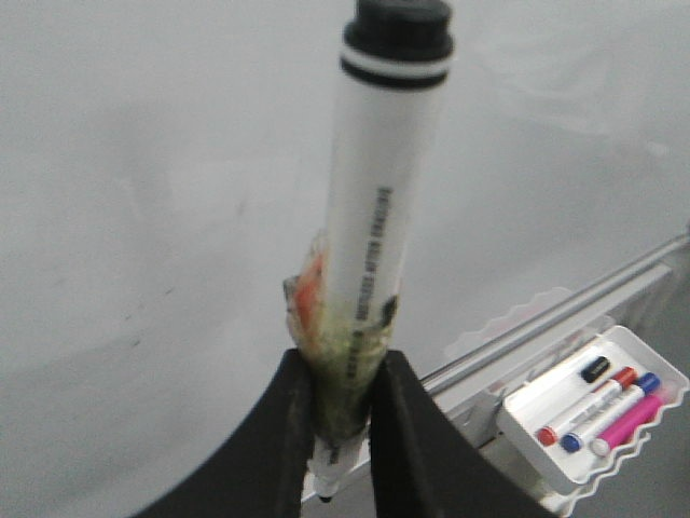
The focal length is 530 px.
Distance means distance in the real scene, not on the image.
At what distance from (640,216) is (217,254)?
344mm

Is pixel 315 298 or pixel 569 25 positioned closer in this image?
pixel 315 298

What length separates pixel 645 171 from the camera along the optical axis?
0.345 meters

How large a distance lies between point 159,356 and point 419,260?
116 mm

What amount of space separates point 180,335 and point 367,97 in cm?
12.9

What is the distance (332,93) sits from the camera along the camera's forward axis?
0.510 ft

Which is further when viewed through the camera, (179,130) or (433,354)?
(433,354)

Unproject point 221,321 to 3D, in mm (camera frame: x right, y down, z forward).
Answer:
(-42, 28, 181)

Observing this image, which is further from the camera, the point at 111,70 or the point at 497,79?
the point at 497,79

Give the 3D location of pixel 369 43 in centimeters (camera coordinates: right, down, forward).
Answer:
(0.3, -2.4, 6.6)

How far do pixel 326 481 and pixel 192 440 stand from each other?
0.104 meters

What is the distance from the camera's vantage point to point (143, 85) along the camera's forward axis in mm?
122

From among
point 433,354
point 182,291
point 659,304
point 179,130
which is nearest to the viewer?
point 179,130

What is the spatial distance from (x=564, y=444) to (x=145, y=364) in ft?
1.374

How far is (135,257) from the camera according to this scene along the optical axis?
0.481 feet

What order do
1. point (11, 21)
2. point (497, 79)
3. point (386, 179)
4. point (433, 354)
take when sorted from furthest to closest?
point (433, 354)
point (497, 79)
point (11, 21)
point (386, 179)

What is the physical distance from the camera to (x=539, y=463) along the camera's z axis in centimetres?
45.9

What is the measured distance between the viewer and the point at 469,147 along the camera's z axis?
212mm

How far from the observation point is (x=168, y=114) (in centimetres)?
13.0

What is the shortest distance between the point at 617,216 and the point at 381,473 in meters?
0.323

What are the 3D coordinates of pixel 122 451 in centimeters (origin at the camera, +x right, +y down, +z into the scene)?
(-7.9, 7.6, 19.1)

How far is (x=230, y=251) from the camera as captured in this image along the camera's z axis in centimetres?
16.6

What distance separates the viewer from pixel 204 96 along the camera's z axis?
0.435 ft
